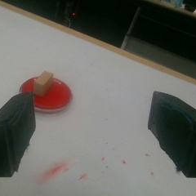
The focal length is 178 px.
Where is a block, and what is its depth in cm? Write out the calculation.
Position in the image: (43, 82)
Edge pixels: (36, 95), (48, 71)
Size in pixels = sqrt((48 - 36)**2 + (95 - 71)**2) = 27 px
Real size ~ 4.0 cm
Depth = focal length * real size / size in pixels = 178 * 4.0 / 27 = 26.4 cm
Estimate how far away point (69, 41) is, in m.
0.476
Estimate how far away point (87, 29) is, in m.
1.830
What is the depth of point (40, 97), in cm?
25.5
